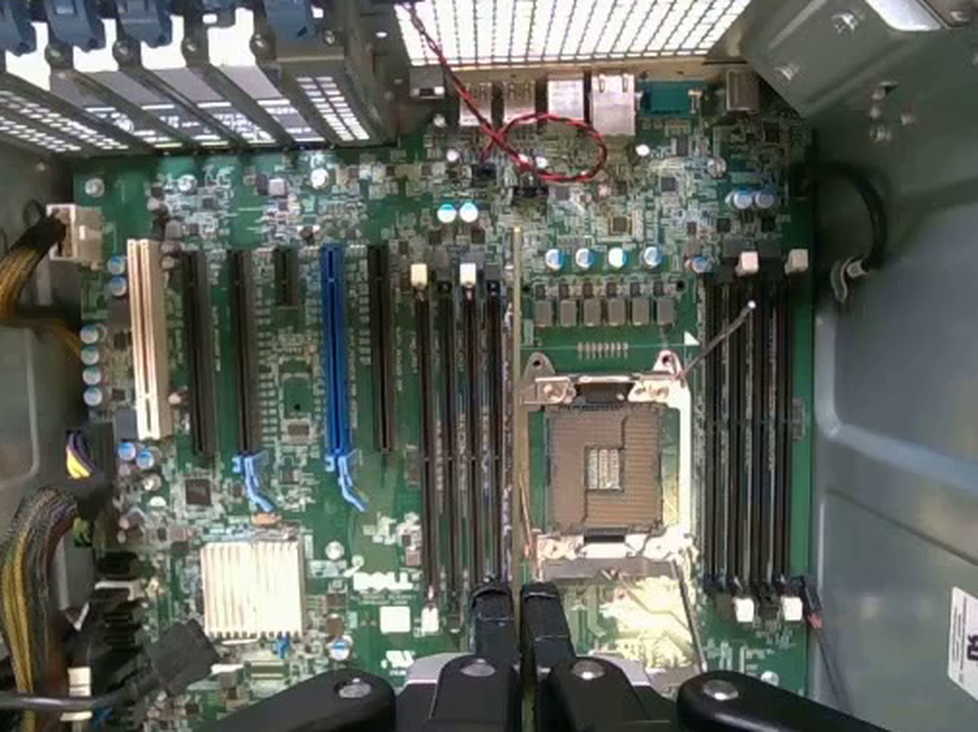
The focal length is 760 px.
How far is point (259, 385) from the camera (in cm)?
33.9
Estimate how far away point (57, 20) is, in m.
0.210
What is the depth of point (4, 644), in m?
0.296
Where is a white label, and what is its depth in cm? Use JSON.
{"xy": [965, 659], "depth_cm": 22.6}
